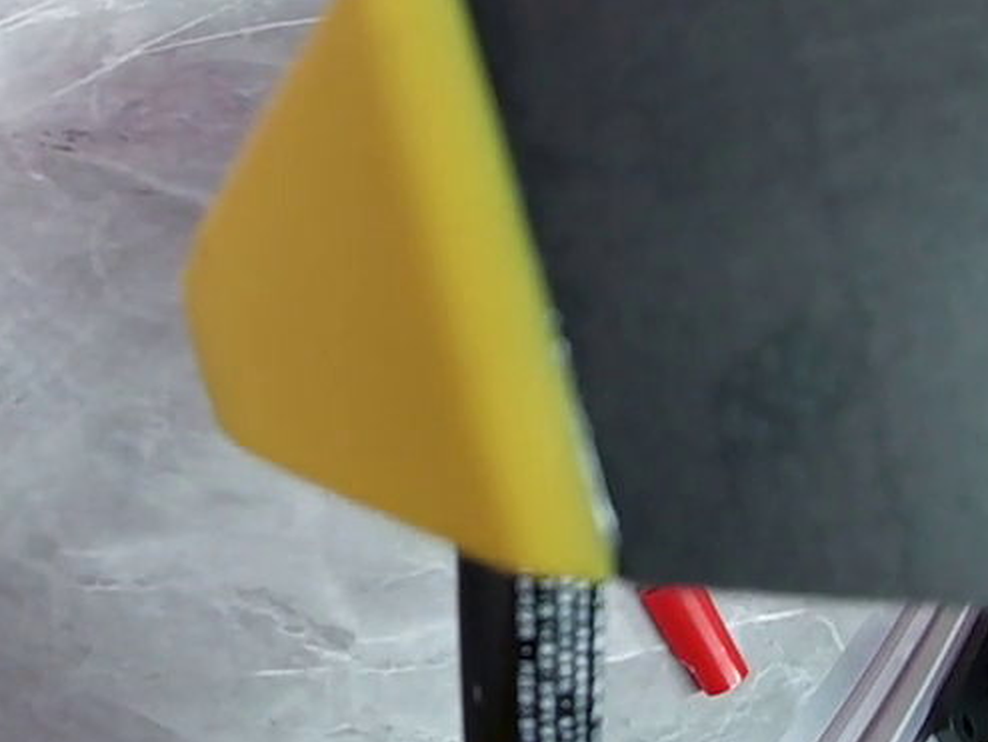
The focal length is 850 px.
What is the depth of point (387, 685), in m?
0.199
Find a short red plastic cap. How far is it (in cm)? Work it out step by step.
Pixel: (695, 639)
Endpoints: (669, 650), (723, 620)
Size in the image = √((723 − 669)² + (650 − 620)²) = 62 px
Physical size ≈ 1.9 cm
Depth = focal length × physical size ÷ size in the image = 850 × 1.9 ÷ 62 = 26.0 cm
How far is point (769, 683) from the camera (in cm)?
26.0
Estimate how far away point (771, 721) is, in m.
0.254
